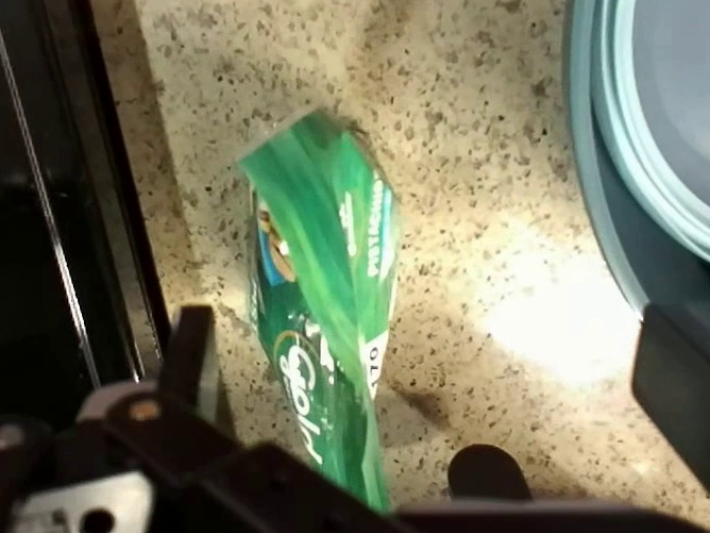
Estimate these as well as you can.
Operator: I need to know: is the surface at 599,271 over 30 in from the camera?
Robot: No.
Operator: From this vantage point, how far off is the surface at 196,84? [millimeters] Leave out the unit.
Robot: 332
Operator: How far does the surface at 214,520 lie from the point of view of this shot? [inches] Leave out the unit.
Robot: 3.5
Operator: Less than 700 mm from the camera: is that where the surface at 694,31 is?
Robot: Yes.
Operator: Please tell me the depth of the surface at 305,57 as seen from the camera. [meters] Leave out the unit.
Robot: 0.335
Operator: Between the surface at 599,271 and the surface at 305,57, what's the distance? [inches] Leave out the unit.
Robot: 6.7
